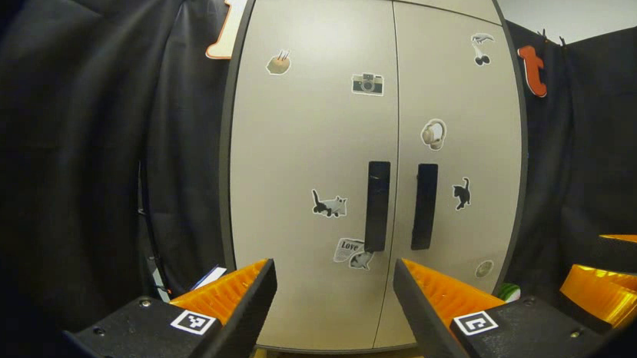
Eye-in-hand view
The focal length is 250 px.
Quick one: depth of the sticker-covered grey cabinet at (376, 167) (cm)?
approx. 30.9 centimetres
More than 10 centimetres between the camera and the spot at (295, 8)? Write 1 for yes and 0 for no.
1
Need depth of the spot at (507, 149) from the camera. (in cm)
approx. 32.6 centimetres
